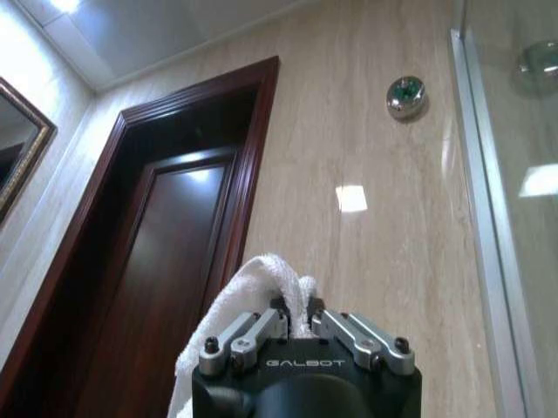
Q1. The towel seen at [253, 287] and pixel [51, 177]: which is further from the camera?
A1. It's pixel [51, 177].

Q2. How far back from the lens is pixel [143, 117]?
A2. I'd say 1.208 metres.

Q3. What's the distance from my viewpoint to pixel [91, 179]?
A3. It's roughly 1.154 metres from the lens.

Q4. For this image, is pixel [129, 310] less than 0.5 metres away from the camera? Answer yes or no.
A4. no

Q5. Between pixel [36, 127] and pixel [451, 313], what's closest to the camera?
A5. Pretty sure it's pixel [451, 313].

